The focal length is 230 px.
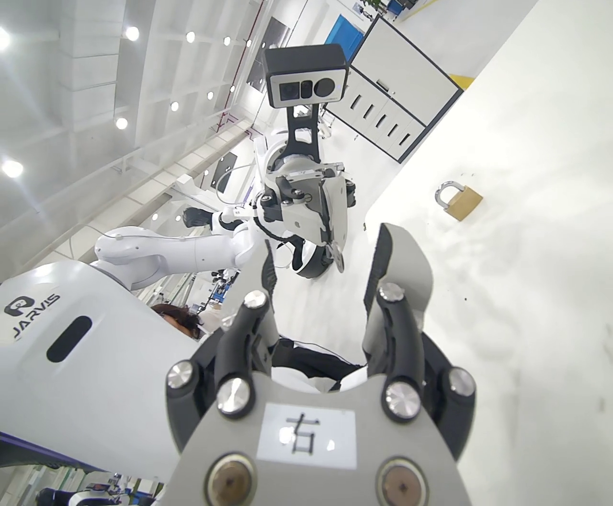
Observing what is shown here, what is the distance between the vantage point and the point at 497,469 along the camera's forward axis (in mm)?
164

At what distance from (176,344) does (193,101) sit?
5.39m

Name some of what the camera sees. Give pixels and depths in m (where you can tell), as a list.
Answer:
- brass padlock [459, 201]: 0.315 m
- small silver key [339, 261]

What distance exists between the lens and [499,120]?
0.34m

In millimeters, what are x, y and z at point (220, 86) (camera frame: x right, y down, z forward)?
(-1969, -3408, 4876)

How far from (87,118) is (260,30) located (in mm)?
3991

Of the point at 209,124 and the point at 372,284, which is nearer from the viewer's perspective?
the point at 372,284

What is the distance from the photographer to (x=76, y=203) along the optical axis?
319.2 cm

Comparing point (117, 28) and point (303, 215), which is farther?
point (117, 28)

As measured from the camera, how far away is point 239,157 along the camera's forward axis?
546.3 cm

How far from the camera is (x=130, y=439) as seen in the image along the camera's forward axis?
299 mm

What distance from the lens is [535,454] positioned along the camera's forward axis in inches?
5.83

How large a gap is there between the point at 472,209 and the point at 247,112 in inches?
244.86

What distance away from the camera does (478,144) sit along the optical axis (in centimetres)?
36.2

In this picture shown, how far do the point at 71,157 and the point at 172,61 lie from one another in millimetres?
2087

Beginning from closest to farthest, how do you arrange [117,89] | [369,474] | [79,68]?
[369,474]
[79,68]
[117,89]

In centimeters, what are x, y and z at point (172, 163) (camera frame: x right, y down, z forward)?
(-295.0, -169.0, 477.4)

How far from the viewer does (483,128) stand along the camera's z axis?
367mm
